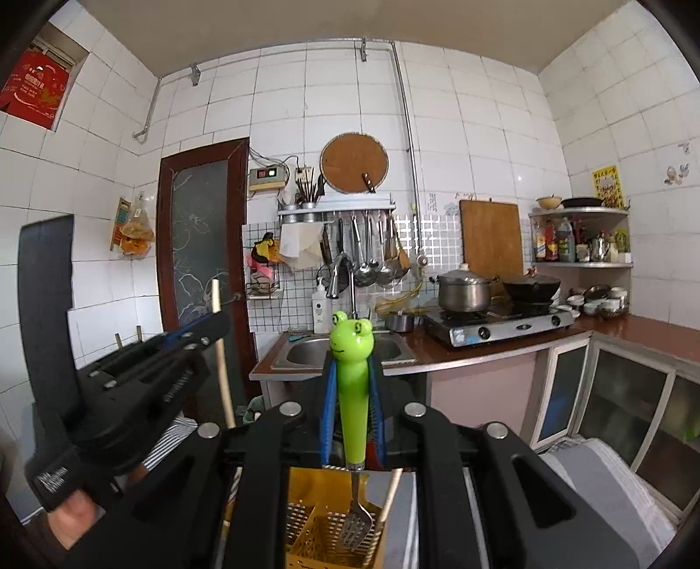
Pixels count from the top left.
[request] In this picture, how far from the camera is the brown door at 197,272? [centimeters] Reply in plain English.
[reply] The estimated depth of the brown door at 197,272 from the camera is 139.4 cm.
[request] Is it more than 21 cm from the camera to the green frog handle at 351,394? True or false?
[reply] false
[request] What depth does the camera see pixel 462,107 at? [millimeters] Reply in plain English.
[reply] The range from the camera to pixel 462,107 is 1356 mm.
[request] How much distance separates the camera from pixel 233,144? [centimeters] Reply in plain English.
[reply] The estimated depth of pixel 233,144 from the camera is 131.9 cm.
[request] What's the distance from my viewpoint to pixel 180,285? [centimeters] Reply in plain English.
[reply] Pixel 180,285 appears at a camera distance of 139.7 cm.
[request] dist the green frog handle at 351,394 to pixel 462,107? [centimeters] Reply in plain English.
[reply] From the green frog handle at 351,394 to pixel 462,107 it is 188.1 cm.
